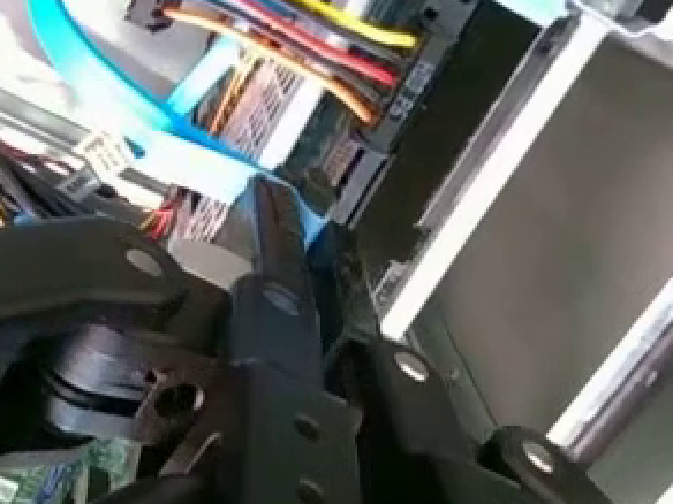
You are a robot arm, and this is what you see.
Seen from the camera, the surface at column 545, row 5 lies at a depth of 0.161 meters.
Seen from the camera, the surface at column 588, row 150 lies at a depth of 0.273 meters.
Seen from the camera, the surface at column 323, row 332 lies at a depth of 0.135 meters.
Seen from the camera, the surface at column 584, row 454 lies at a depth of 0.193 meters.
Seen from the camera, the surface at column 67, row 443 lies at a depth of 0.109 meters.
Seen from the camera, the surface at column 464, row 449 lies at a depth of 0.113 meters.
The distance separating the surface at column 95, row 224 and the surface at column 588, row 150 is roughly 0.190 meters.
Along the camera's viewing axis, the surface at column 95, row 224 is 0.114 meters out.
